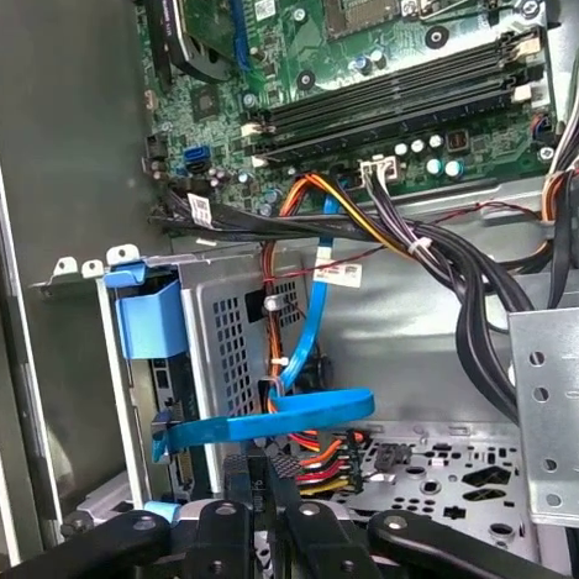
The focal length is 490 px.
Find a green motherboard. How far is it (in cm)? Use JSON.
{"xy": [327, 48], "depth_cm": 29.4}
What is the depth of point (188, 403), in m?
0.212
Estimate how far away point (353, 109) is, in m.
0.285
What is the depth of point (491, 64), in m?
0.248
